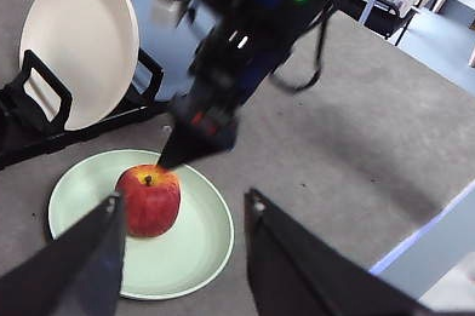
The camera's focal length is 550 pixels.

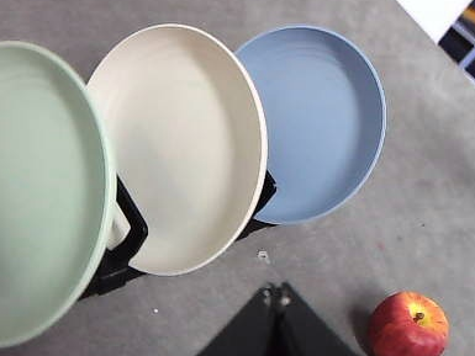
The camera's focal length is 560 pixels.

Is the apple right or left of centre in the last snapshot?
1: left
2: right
2

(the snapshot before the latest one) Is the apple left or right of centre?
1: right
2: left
2

